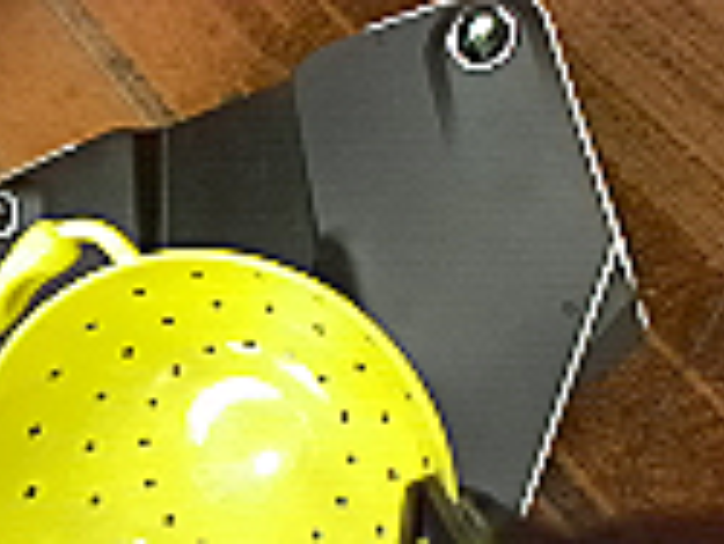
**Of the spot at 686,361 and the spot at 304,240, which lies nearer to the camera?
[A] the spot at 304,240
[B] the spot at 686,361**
A

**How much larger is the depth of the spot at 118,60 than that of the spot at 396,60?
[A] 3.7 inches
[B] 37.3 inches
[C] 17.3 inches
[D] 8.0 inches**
C

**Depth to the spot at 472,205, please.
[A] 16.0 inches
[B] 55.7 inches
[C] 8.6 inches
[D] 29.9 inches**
A

